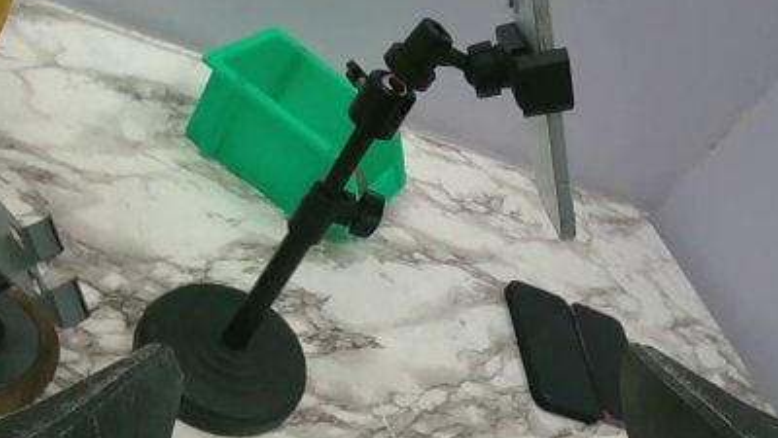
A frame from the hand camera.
<question>Find the left/right offset of the stand at pixel (240,353) relative to the tips of the gripper.
A: 4.5 inches to the right
B: 4.5 inches to the left</question>
<answer>B</answer>
<question>How far does the hand need to go straight ahead to be even with the stand at pixel (240,353)?
A: 7.3 inches
B: 15.7 inches
C: 10.7 inches
D: 23.1 inches</question>
<answer>A</answer>
